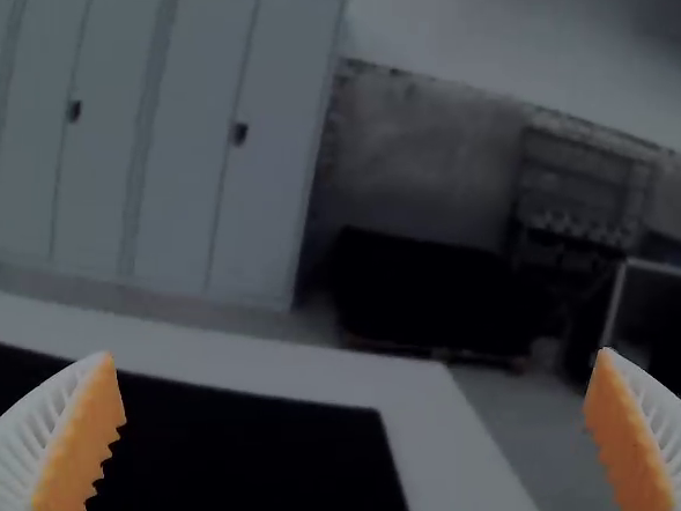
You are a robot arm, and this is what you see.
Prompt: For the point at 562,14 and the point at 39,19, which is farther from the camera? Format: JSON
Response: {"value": "point at 562,14"}

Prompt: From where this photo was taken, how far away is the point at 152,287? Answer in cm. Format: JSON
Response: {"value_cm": 352}

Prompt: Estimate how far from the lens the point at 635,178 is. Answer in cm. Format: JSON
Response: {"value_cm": 403}

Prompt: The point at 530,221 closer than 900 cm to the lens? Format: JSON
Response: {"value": true}

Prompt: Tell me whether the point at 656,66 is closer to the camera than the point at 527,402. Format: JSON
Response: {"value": false}

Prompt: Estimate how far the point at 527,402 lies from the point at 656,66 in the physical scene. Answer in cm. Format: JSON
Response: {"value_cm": 255}

